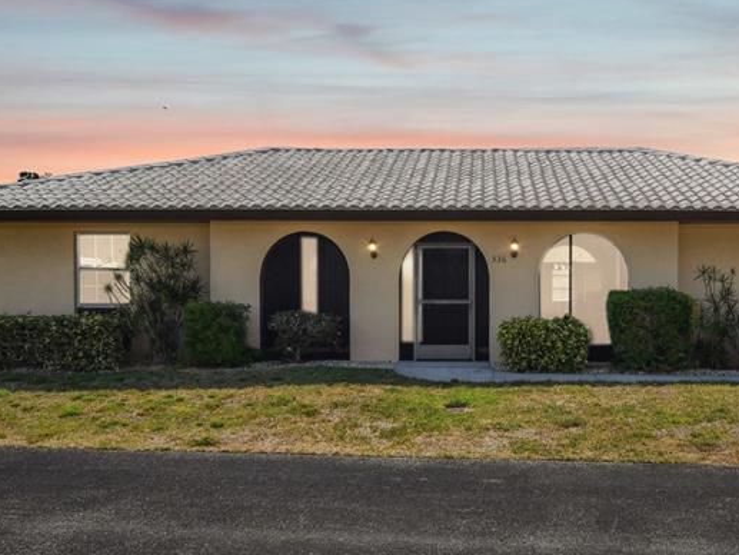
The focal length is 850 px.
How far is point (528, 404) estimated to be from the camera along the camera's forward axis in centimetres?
1074

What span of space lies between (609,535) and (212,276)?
11.0 meters

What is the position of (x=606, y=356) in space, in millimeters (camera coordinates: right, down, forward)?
(4367, 1460, 15095)

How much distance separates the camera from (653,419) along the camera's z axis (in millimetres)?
9630

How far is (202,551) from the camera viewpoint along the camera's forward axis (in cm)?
594

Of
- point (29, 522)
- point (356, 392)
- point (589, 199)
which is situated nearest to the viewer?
point (29, 522)

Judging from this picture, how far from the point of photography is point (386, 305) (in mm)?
15294

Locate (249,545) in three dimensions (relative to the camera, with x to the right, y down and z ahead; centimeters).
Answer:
(-82, 187, 602)

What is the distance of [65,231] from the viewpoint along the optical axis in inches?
650

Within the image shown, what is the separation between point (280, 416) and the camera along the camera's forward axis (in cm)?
1050

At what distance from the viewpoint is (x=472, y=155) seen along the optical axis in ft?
63.2

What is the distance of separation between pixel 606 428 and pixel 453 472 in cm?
243

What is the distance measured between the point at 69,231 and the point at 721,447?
12433mm

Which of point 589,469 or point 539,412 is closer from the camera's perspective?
point 589,469

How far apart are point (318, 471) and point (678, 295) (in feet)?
25.6

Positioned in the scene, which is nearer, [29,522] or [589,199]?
[29,522]

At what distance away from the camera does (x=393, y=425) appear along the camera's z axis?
32.4 ft

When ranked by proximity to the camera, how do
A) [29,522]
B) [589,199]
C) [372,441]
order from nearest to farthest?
1. [29,522]
2. [372,441]
3. [589,199]

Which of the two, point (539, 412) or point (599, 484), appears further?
point (539, 412)

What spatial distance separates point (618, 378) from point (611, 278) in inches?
144

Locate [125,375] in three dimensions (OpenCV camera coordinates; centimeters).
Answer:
(-382, 158, 1416)

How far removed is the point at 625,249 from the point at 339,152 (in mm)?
7763

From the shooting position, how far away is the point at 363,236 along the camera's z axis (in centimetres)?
1542
